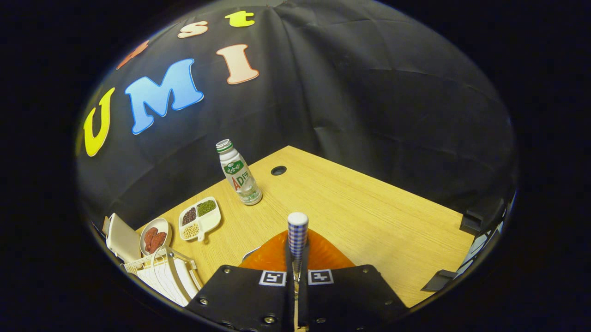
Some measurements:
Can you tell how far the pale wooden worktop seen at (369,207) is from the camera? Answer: 296 millimetres.
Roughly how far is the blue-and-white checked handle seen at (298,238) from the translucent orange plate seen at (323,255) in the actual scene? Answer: 25 millimetres.
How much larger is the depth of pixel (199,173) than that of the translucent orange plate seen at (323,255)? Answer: 473 millimetres.
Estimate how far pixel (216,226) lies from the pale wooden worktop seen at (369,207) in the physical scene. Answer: 365 millimetres.
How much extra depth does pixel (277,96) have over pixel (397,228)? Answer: 459 millimetres.
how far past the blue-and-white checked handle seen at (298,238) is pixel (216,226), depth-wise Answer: 219 millimetres.
